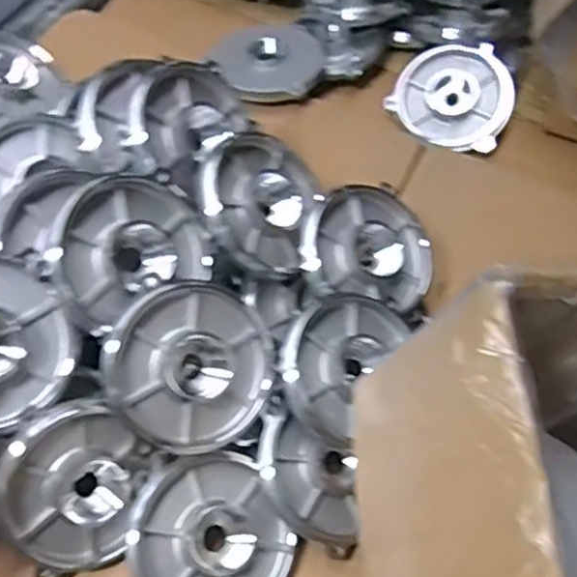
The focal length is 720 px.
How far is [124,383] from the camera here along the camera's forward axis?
0.46 metres

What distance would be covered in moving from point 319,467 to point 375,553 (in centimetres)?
12.2

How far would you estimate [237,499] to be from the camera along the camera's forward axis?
486mm

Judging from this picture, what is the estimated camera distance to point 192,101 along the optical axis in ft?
1.82

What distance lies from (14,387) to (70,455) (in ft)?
0.18

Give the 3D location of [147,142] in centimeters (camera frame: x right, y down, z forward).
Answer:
(-10.2, -10.5, 53.4)

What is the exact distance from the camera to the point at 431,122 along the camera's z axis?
759 mm

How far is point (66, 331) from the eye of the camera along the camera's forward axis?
0.47m

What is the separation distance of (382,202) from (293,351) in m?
0.17

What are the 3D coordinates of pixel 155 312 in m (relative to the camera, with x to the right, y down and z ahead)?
(-0.087, 0.016, 0.471)

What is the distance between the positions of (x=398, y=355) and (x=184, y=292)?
0.15 meters

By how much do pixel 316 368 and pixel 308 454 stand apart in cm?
6.2

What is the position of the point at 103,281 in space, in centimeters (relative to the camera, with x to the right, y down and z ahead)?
(-12.0, -0.4, 47.3)

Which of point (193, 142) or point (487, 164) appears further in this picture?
point (487, 164)

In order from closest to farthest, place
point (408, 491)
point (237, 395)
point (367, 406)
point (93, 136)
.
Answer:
point (408, 491), point (367, 406), point (237, 395), point (93, 136)

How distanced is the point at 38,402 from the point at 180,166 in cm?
19.6

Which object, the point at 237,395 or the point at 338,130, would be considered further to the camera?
the point at 338,130

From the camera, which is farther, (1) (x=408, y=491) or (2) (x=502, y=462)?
(1) (x=408, y=491)

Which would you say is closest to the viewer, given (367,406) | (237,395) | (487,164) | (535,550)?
(535,550)

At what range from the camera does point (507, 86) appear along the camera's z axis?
2.462 feet

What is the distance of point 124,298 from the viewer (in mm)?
480

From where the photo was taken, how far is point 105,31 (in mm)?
820

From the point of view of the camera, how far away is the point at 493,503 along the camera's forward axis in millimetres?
317
